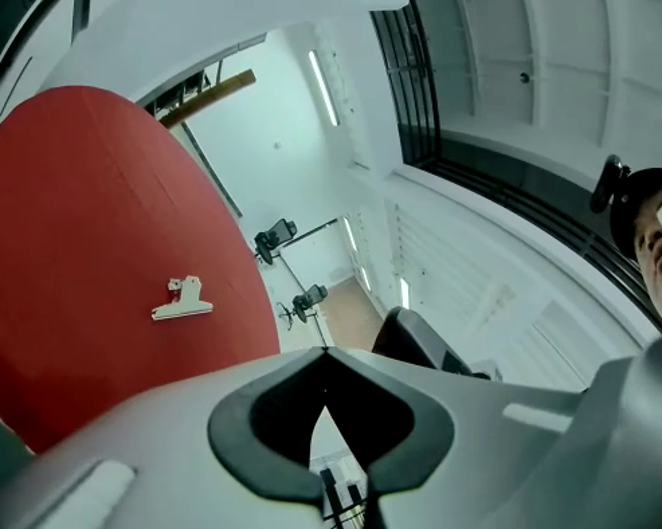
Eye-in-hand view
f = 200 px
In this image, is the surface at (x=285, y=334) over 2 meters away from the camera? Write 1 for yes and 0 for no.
1
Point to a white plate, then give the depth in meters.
I'd need a view that shows the white plate, and this one doesn't.
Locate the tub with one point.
I can't spot any tub.
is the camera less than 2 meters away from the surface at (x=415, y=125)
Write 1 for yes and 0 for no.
0
